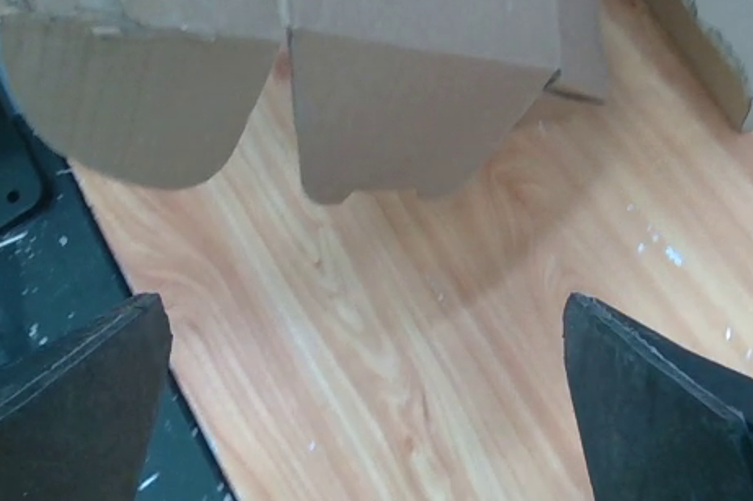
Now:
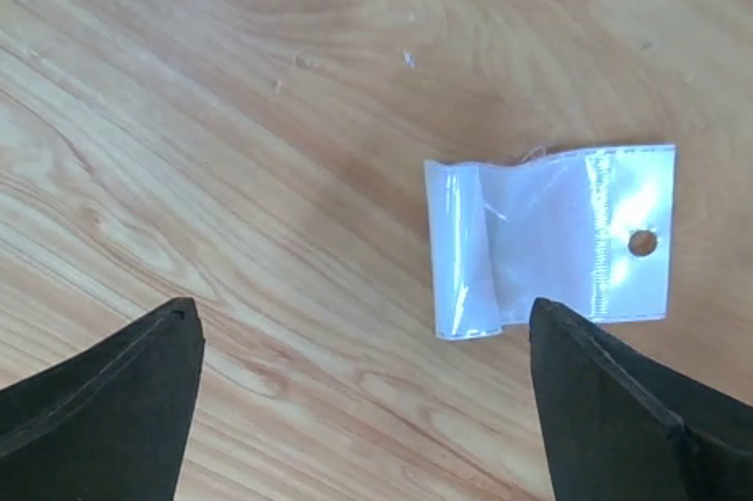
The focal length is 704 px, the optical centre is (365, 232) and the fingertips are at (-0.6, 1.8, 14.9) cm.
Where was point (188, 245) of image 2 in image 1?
[462, 496]
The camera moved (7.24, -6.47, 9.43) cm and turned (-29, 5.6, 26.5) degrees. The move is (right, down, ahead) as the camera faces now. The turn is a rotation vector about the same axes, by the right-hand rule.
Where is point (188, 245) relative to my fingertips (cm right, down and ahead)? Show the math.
Same point in image 1: (462, 496)
Lens distortion: small
With the camera's turn undone = (462, 496) rotated by (29, -5.6, -26.5) degrees = (413, 87)
Parallax in x = 413 − 188 = 225 px
Pixels from centre = 413 − 365 = 48 px
Depth = (focal length × move right − pixels from centre × move ahead) / parallax = (704 × 7.24 − 48 × 9.43) / 225 = (5096.96 − 452.64) / 225 = 4644.32 / 225 = 20.6 cm
Right of the camera = (x − centre x) × depth / focal length = (188 − 365) × 20.6 / 704 = -5.2 cm
Down from the camera = (y − centre y) × depth / focal length = (245 − 232) × 20.6 / 704 = 0.4 cm
From the fingertips = (right, down, depth) − fingertips = (-5.2, 0.4, 20.6) − (-0.6, 1.8, 14.9) = (-4.6, -1.4, 5.7) cm
Between the fingers? no
